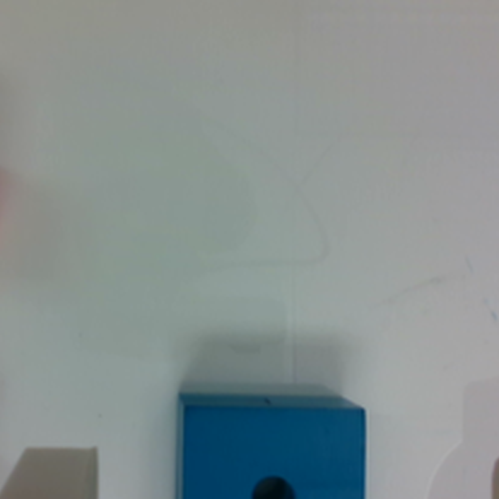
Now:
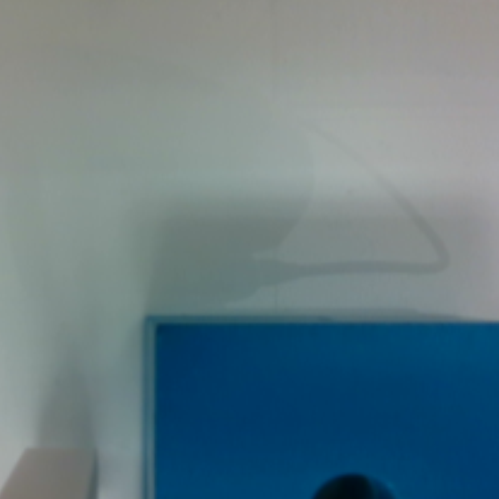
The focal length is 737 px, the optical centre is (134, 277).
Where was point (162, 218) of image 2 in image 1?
[187, 343]
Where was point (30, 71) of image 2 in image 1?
[122, 269]
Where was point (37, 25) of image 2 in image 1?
[126, 246]
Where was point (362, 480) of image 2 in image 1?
[278, 478]
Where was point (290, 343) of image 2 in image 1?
[245, 415]
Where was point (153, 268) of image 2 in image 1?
[182, 368]
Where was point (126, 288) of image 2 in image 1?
[168, 378]
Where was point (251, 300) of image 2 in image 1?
[232, 385]
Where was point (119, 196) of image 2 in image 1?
[165, 331]
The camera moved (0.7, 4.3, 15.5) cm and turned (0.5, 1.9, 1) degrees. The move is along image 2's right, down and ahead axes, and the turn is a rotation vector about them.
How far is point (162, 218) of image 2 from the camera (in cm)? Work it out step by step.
Match in image 1: (187, 343)
Lens distortion: small
Without the rotation = (187, 343) rotated by (-0.5, -1.9, -1) degrees = (164, 349)
Parallax in y = 349 − 218 = 131 px
Pixels from centre = 349 − 277 = 72 px
Depth = (focal length × move down − pixels from centre × move ahead) / parallax = (737 × 4.3 − 72 × 15.5) / 131 = (3169.1 − 1116) / 131 = 2053.1 / 131 = 15.7 cm
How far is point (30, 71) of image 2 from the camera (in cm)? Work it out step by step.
Match in image 1: (122, 269)
Lens distortion: small
Without the rotation = (122, 269) rotated by (-0.5, -1.9, -1) degrees = (97, 276)
Parallax in y = 276 − 71 = 205 px
Pixels from centre = 276 − 277 = -1 px
Depth = (focal length × move down − pixels from centre × move ahead) / parallax = (737 × 4.3 − (-1) × 15.5) / 205 = (3169.1 − (-15.5)) / 205 = 3184.6 / 205 = 15.5 cm
